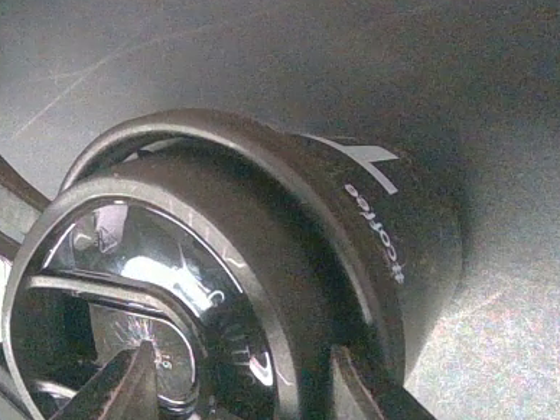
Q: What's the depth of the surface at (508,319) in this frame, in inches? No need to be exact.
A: About 7 in.
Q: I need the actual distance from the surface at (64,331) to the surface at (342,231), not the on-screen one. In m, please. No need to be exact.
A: ~0.07 m
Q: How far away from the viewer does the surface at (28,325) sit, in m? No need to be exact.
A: 0.12 m, roughly.
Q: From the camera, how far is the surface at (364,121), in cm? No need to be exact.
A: Maybe 19 cm.
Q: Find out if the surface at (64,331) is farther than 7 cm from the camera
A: Yes.
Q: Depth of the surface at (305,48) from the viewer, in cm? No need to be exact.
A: Approximately 20 cm.
